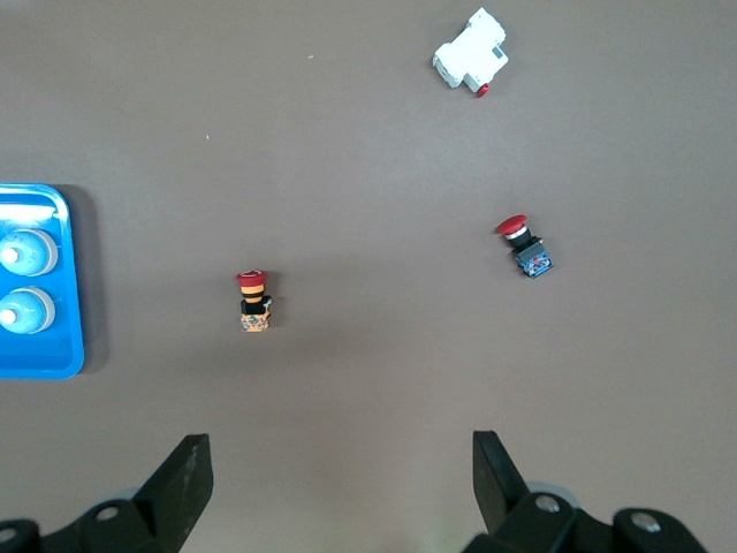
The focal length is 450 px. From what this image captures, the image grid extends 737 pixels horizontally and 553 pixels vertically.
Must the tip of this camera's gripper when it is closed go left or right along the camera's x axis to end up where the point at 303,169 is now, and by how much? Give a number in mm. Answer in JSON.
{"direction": "left", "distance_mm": 77}

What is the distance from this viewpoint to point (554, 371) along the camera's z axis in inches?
24.39

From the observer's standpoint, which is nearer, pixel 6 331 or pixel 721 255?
pixel 721 255

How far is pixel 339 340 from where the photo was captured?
2.033ft

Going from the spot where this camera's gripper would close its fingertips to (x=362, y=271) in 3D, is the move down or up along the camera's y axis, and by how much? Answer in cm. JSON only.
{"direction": "up", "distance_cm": 6.9}

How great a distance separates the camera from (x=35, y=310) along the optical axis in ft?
1.940

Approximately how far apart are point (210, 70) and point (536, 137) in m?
0.424

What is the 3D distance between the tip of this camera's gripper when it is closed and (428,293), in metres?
0.452

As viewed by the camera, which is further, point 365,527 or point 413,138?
point 365,527

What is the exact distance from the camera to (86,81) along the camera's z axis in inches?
22.37

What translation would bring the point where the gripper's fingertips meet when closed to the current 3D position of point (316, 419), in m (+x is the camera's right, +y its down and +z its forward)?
(-0.068, 0.144, 0.477)

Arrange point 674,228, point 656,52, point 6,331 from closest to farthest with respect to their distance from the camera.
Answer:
point 656,52 < point 674,228 < point 6,331

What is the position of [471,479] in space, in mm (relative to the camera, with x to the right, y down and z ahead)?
(147, 296, 651)

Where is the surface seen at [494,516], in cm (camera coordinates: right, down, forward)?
(3.4, 6.6, 12.3)

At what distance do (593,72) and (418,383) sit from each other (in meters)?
0.463

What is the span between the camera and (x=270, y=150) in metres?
0.578

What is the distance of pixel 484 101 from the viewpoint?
0.561 metres

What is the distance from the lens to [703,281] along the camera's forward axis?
592mm

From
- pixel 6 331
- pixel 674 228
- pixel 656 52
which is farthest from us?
pixel 6 331

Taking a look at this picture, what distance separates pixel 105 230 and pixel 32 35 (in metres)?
0.256

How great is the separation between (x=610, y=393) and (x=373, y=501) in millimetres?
377

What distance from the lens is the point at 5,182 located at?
0.594 metres

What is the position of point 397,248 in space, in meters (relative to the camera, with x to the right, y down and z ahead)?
(0.036, -0.040, 0.596)

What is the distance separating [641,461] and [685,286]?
0.260 metres

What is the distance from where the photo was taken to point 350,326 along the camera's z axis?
0.616 metres

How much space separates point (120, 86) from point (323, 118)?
265 millimetres

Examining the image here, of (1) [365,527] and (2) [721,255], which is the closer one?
(2) [721,255]
